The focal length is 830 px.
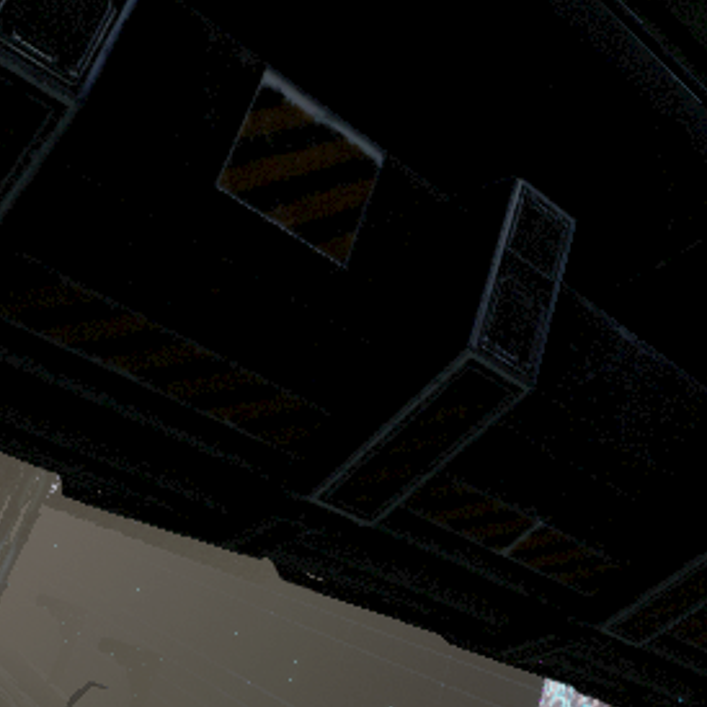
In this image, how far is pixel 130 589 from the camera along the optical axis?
176 feet

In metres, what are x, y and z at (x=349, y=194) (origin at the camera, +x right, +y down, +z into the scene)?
(-0.01, -0.41, 2.04)

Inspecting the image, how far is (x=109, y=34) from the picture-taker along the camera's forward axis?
5.06 ft

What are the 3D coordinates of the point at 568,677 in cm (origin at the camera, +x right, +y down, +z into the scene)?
(113, 169, 466)

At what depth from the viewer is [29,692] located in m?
50.3

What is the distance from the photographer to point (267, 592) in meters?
42.0

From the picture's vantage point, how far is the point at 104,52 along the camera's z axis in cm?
153

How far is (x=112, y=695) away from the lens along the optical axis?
163ft

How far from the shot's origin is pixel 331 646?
121 ft

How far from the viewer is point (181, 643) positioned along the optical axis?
46081 millimetres

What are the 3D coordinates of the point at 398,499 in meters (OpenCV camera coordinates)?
(0.12, 0.40, 2.41)

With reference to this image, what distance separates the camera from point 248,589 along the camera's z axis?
4331 centimetres
